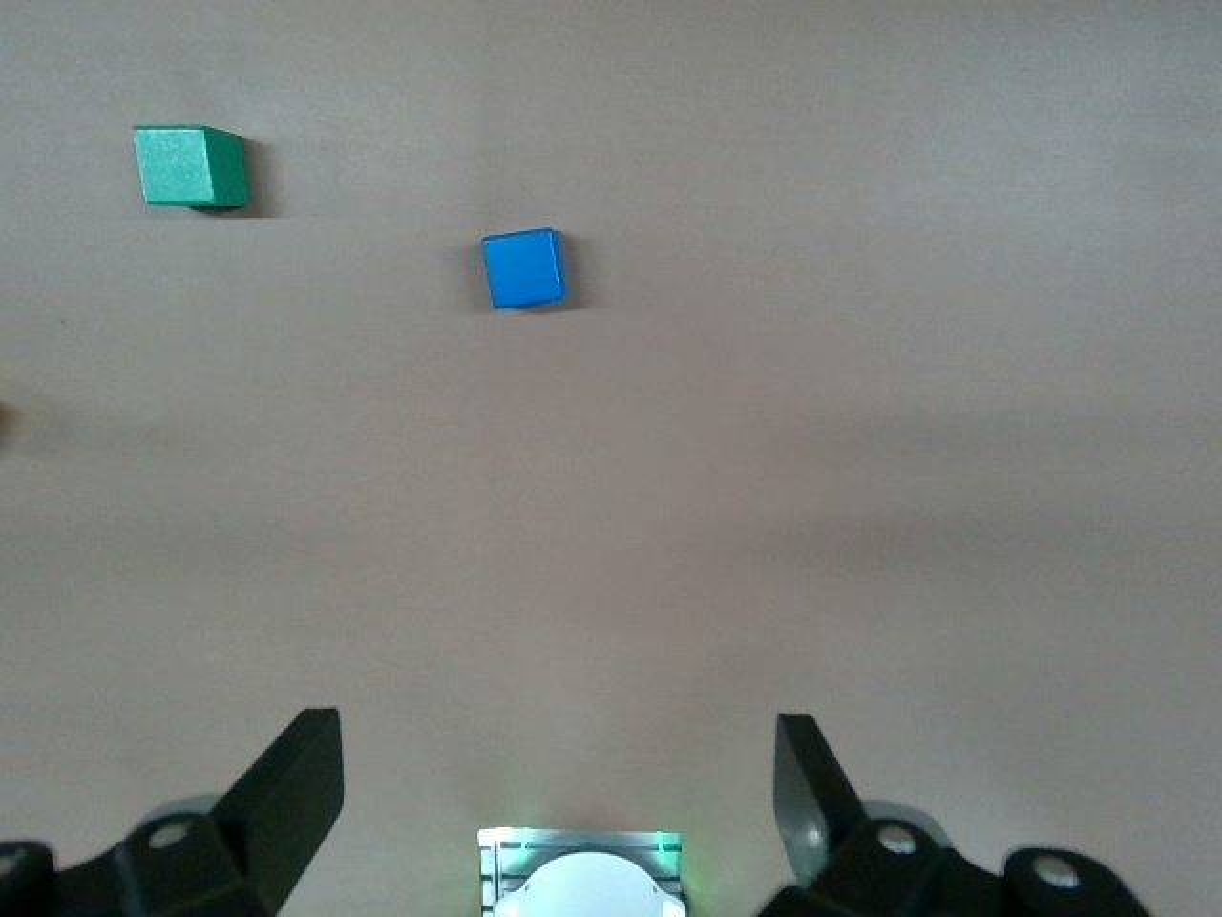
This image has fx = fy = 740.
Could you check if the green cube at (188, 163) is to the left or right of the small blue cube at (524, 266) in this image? left
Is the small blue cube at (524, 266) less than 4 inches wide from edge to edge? yes
